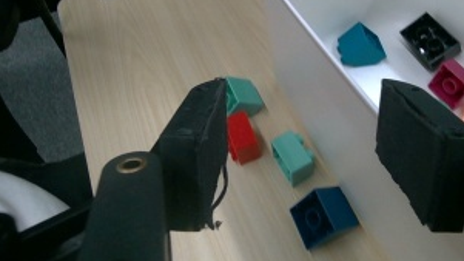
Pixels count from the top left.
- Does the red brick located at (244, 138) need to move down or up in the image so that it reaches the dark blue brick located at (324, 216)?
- down
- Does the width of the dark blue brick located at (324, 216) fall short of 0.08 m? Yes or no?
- yes
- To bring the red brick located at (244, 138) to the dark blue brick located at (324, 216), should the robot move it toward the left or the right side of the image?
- right
